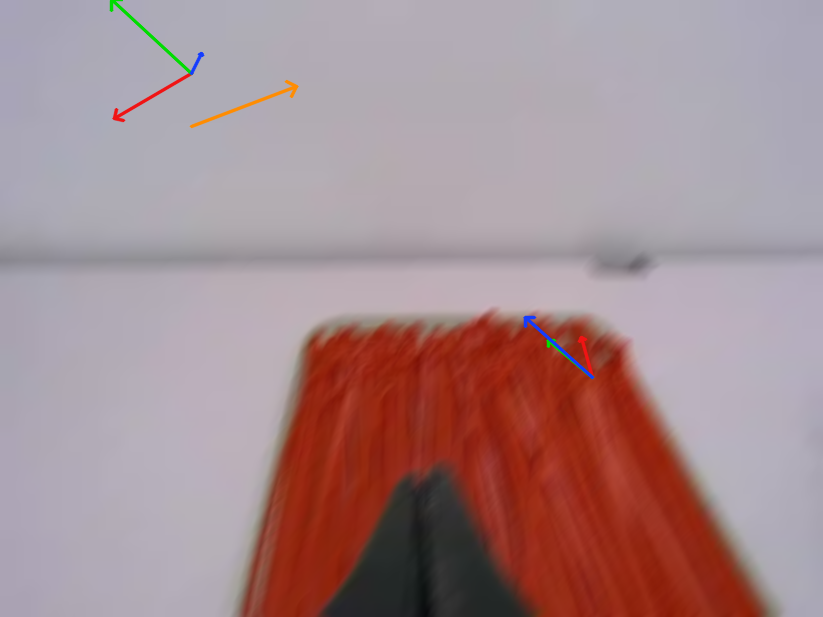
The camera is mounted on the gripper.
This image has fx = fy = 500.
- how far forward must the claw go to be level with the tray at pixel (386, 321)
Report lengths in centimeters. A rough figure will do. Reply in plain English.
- 33 centimetres ahead.
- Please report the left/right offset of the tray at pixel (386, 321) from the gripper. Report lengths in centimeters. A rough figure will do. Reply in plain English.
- Should be 3 centimetres to the left.
